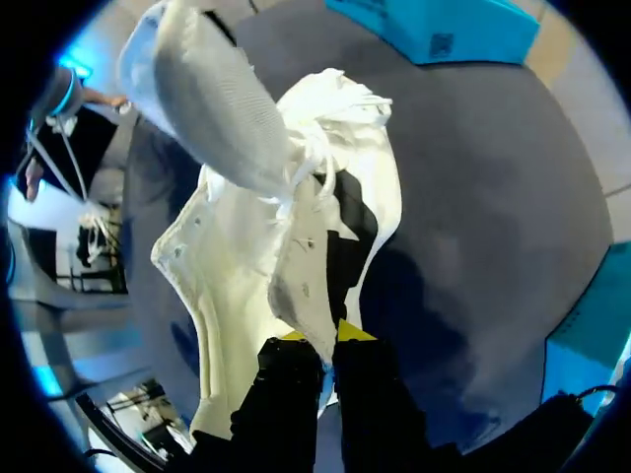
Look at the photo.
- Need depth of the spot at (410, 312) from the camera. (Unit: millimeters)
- 175mm
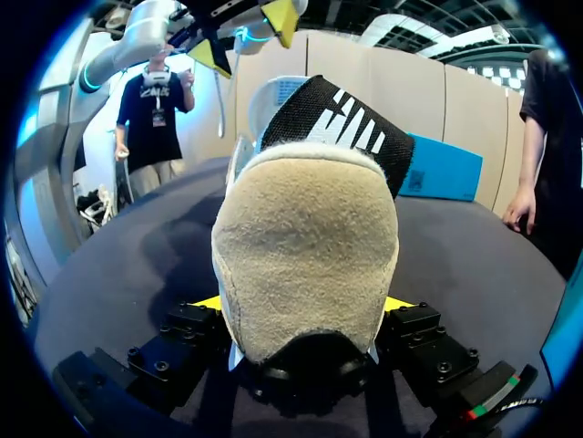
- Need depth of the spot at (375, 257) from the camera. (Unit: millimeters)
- 61mm
